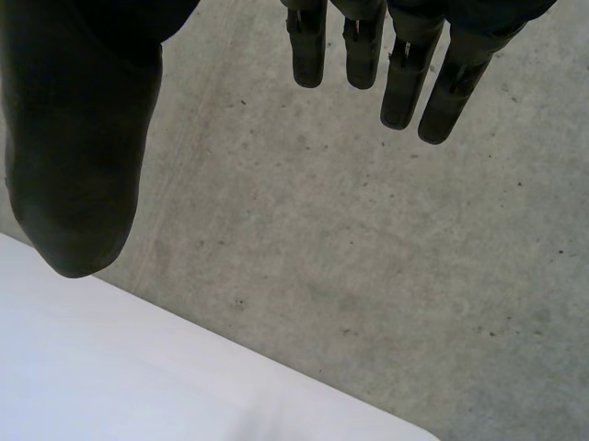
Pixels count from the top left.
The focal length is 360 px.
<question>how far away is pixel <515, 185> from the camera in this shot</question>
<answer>Pixel <515, 185> sits about 0.612 m away.</answer>
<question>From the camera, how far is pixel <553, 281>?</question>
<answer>0.612 m, roughly.</answer>
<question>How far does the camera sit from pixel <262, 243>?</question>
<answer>That's 0.678 m.</answer>
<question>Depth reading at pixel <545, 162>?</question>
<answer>It's 0.603 m away.</answer>
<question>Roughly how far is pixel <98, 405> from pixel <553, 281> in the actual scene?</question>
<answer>Roughly 0.705 m.</answer>
